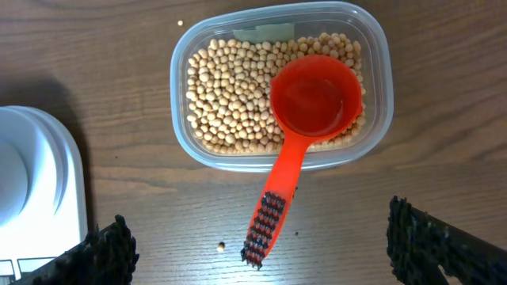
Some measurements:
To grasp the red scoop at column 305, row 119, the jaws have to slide right.
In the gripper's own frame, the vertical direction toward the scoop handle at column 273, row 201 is down.
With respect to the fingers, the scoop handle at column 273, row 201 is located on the right.
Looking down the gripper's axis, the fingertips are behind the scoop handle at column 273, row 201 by 70 millimeters.
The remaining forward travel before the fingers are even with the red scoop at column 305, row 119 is 110 millimeters.
